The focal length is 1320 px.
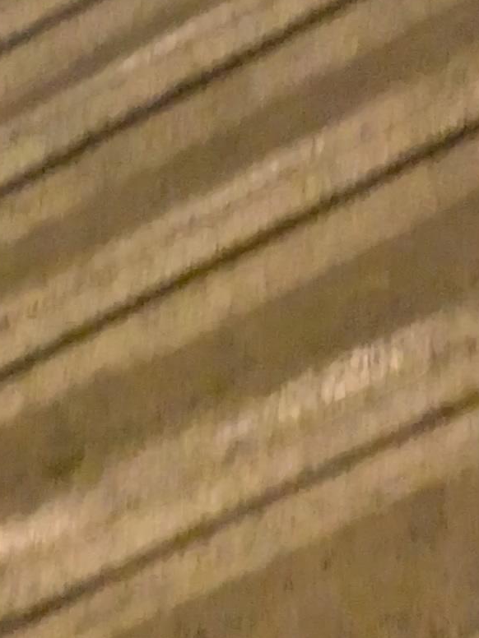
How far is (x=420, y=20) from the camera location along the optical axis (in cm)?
177

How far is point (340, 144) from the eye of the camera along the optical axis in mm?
1713

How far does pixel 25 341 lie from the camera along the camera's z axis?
1733mm

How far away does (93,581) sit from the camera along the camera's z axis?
1531 millimetres

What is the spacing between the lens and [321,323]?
154cm

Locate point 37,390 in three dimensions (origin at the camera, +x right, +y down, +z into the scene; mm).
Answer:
(-266, 95, 1727)

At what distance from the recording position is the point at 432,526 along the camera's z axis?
1348mm

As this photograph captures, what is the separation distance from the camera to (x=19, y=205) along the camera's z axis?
195 centimetres

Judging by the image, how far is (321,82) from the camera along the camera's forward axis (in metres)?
1.78

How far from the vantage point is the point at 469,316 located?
139cm

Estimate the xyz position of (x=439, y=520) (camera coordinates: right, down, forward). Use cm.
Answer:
(20, 20, 135)

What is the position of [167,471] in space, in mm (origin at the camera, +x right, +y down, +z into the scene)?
(-79, 166, 1440)
